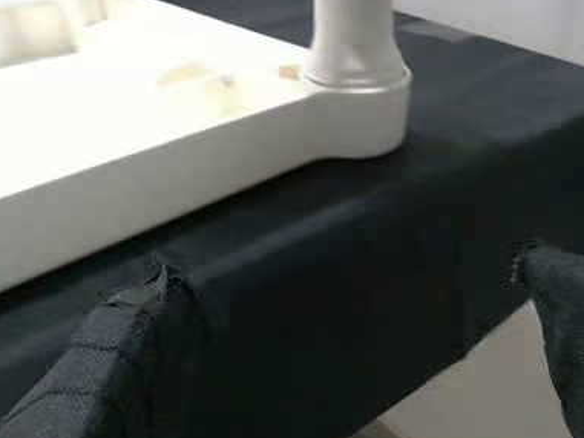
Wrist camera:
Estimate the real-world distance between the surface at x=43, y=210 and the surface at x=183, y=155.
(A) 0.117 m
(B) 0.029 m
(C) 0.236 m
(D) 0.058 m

D

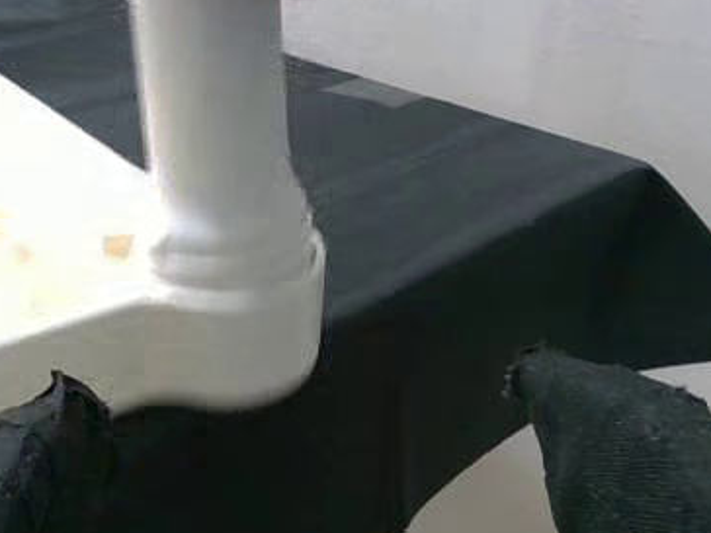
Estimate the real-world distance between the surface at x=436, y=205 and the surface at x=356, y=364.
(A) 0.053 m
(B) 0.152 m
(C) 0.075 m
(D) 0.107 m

D

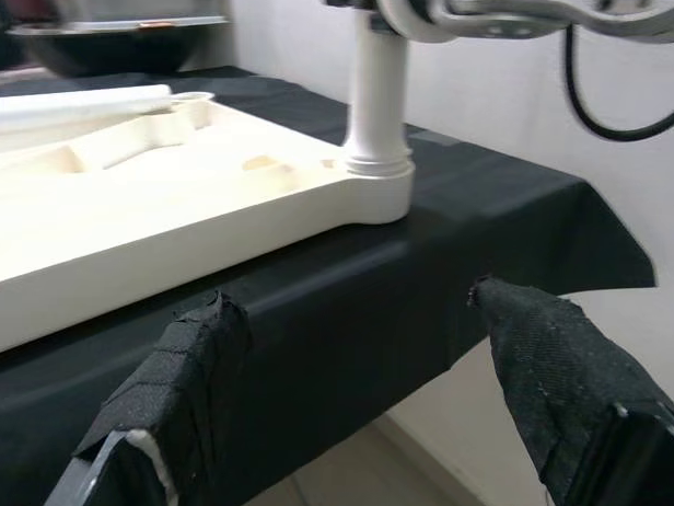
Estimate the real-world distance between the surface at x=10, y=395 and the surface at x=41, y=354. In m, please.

0.025 m.

